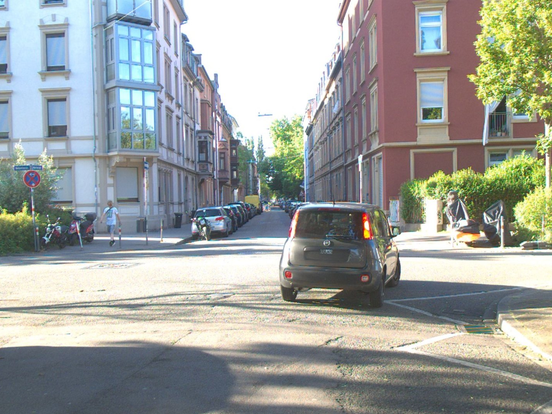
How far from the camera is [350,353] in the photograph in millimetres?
6404

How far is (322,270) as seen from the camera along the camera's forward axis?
30.3 ft

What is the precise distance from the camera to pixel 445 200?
26.0 m

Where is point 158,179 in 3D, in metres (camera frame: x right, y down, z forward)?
(-6.68, -1.48, 35.81)

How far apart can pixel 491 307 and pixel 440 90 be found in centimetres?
2206

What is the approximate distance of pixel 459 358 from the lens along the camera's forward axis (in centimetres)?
631

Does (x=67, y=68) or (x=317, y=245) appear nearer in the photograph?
(x=317, y=245)

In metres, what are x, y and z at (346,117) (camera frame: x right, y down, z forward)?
(5.18, -6.18, 45.50)

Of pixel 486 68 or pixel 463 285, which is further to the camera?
pixel 486 68

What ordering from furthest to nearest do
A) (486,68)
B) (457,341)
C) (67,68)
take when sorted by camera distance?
(67,68) → (486,68) → (457,341)

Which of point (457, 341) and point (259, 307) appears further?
point (259, 307)

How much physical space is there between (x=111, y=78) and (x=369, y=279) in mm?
26705

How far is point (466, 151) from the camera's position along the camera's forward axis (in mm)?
29640

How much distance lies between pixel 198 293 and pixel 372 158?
81.5 ft

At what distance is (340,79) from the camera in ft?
160

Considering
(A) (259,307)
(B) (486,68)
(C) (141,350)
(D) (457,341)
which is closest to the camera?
(C) (141,350)

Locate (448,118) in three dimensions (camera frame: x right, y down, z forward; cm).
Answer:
(824, -405, 2976)

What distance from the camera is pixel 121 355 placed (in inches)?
254

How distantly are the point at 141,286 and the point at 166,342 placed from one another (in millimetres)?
5418

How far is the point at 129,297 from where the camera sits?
10736 mm

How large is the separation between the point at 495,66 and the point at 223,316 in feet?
50.8

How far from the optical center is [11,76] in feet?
109

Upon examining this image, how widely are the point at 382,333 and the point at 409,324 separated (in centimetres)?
79
